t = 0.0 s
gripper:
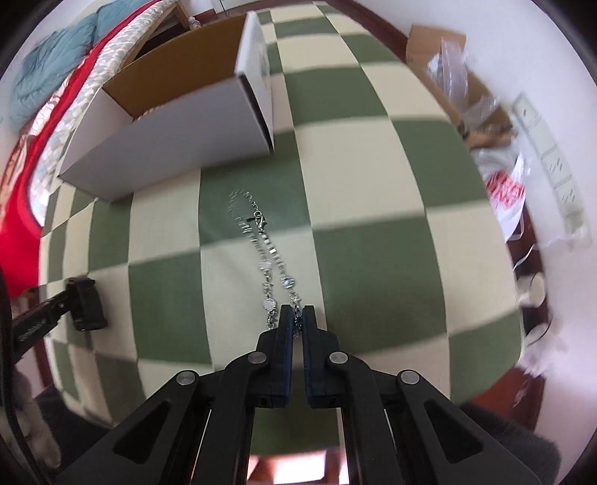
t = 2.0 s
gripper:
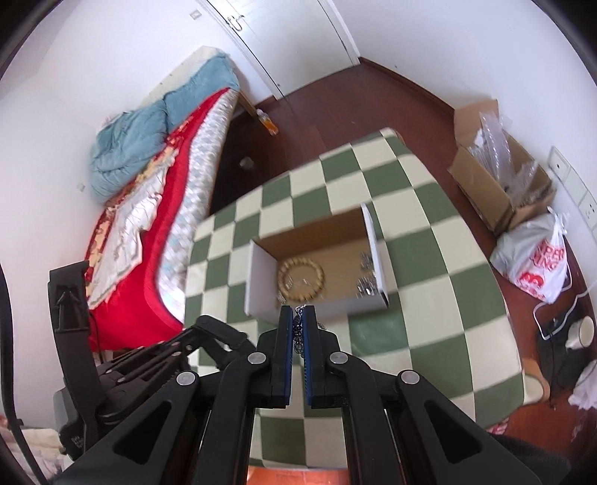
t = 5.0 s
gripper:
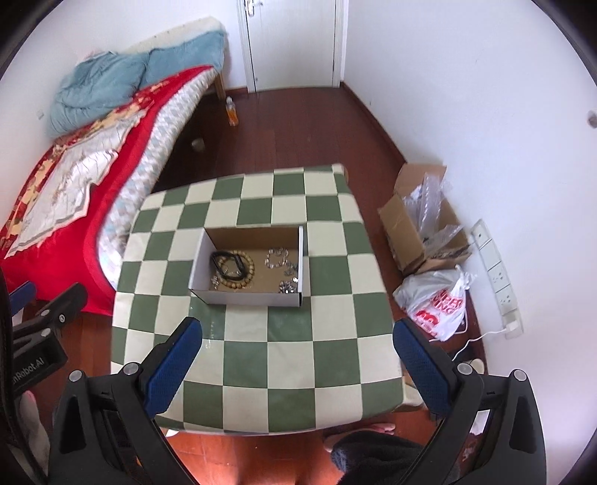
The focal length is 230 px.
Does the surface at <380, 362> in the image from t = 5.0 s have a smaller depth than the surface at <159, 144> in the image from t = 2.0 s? Yes
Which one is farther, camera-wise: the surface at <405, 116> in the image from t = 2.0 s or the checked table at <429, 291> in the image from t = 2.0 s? surface at <405, 116> in the image from t = 2.0 s
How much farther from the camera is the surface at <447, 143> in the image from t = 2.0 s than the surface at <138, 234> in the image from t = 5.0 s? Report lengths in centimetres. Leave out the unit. 35
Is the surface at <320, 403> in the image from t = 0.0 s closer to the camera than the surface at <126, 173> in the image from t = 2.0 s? Yes
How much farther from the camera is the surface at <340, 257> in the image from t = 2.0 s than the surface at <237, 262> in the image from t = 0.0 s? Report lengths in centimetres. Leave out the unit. 21
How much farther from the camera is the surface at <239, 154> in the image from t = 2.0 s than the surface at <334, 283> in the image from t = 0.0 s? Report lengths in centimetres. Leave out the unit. 153
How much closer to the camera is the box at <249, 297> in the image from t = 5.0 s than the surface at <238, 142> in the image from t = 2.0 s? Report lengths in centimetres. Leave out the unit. 143
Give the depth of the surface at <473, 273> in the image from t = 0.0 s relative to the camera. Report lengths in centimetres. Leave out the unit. 12
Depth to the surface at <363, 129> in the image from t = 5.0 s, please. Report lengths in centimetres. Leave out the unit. 142
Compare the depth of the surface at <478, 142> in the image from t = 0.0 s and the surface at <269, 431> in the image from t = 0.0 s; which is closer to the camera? surface at <269, 431> in the image from t = 0.0 s
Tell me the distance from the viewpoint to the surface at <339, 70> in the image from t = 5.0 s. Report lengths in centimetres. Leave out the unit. 171
